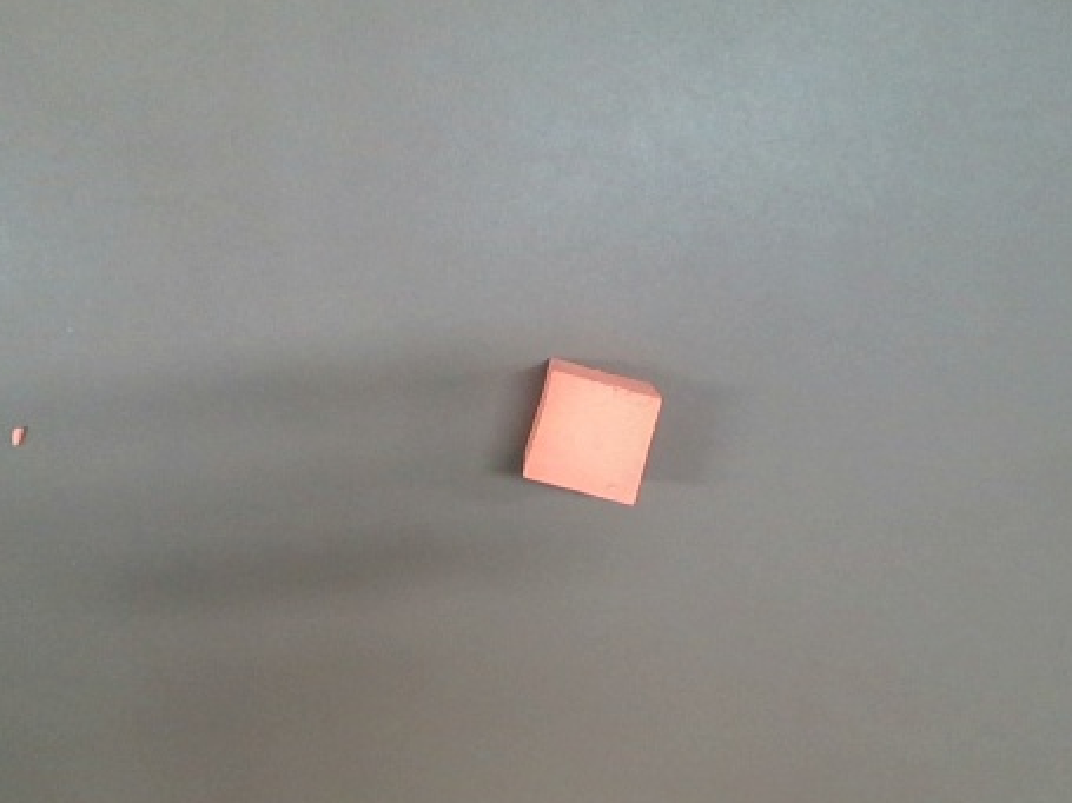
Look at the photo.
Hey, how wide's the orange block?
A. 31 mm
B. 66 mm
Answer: B
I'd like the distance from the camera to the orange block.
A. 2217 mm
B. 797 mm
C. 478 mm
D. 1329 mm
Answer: C
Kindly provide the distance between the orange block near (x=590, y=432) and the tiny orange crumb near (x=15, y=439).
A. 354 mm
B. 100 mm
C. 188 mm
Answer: A
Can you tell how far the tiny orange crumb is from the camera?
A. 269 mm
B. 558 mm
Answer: B
